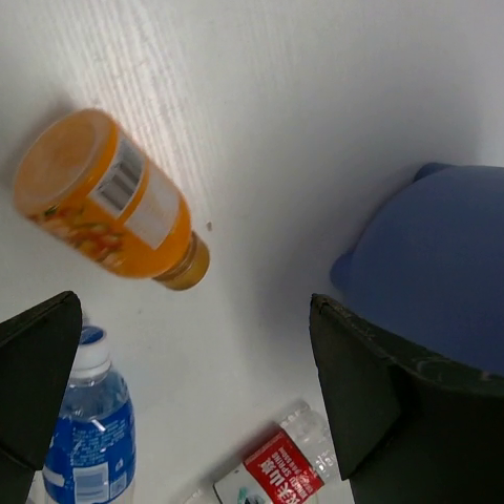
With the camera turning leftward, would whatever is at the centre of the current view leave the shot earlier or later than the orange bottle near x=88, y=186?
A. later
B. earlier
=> B
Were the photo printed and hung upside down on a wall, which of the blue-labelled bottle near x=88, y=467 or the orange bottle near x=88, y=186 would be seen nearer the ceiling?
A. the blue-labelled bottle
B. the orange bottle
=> A
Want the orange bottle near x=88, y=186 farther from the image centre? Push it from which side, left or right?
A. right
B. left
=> A
